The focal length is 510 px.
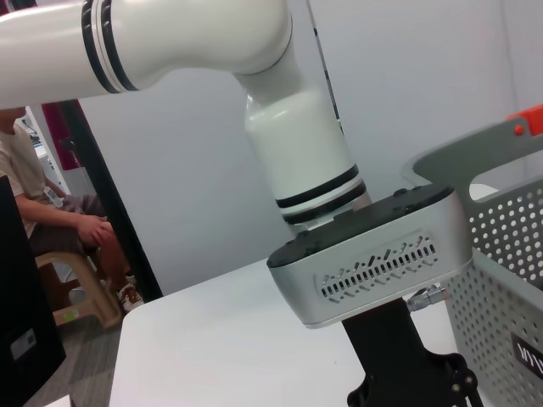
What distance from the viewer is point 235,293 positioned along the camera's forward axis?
2.345 ft

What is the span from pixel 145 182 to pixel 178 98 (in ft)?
0.489

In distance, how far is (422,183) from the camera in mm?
369

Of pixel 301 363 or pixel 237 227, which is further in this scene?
pixel 237 227

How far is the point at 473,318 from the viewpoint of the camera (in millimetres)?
377

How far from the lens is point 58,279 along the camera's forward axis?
7.434 feet

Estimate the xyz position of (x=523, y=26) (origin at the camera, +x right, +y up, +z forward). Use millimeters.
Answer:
(342, 250, 718)

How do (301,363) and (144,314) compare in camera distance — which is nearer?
(301,363)

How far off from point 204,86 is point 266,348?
41.9cm

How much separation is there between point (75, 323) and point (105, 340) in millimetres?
329

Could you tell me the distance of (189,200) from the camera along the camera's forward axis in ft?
2.798

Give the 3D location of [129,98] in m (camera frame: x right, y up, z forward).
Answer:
(-0.224, 0.165, 0.789)

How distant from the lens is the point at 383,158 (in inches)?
34.12

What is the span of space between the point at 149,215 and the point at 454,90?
21.01 inches

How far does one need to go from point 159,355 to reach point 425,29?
0.604m

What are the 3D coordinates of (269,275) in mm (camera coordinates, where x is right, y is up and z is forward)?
(-10, -99, 733)

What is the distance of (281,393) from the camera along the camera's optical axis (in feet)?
1.640

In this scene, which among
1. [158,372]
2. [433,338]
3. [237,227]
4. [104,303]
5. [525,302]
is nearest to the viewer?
[525,302]

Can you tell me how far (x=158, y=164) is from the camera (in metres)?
0.829

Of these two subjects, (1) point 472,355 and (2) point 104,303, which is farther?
(2) point 104,303

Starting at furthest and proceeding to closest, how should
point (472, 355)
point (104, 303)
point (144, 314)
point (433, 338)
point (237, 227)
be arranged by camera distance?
point (104, 303)
point (237, 227)
point (144, 314)
point (433, 338)
point (472, 355)

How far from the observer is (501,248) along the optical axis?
0.475 metres

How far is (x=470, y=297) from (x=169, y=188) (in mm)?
578
